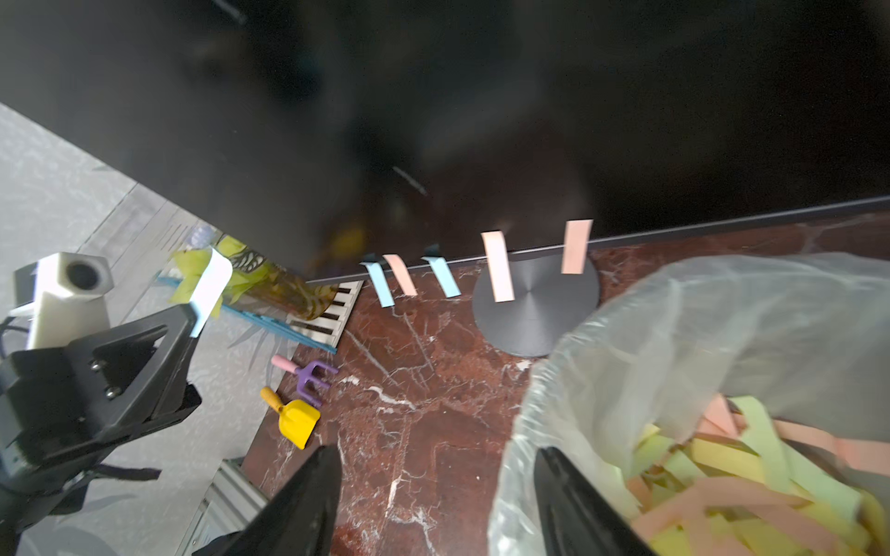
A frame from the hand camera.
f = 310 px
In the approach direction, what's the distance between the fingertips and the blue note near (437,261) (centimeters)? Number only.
29
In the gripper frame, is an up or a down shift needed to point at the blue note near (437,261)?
down
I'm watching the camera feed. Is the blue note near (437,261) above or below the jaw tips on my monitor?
Above
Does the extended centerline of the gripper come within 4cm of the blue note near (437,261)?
Nope
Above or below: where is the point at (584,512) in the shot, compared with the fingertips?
Below
